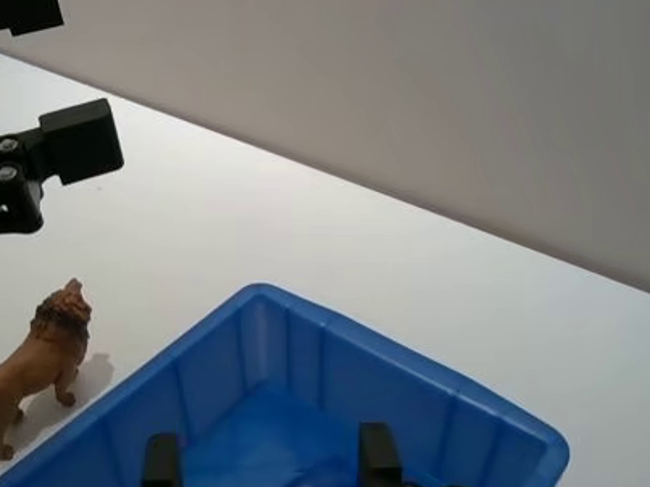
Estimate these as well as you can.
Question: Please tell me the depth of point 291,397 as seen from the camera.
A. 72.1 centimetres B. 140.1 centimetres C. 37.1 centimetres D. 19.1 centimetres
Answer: C

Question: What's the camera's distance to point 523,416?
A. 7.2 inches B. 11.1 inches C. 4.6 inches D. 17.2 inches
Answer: B

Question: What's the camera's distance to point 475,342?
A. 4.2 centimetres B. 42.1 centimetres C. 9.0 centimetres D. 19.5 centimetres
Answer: B

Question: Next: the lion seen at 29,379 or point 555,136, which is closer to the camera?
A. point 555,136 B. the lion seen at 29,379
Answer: B

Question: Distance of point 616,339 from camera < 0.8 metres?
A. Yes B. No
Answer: A

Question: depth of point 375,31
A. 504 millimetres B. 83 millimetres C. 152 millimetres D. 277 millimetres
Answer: A

